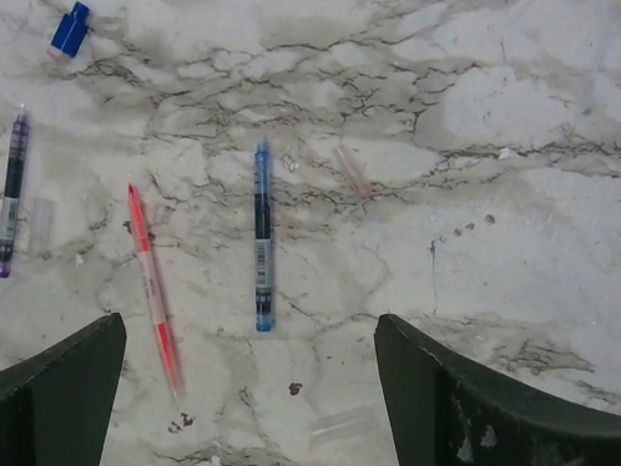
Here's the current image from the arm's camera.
Q: How far should the end effector advance along its axis to be level with the blue pen at x=262, y=236? Roughly is fine.
A: approx. 12 cm
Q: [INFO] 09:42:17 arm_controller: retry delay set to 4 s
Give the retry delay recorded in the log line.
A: 4 s
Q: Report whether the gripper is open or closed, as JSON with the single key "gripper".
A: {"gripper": "open"}
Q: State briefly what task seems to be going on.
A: Picking up pens and caps
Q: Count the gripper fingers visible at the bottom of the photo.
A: Two fingers
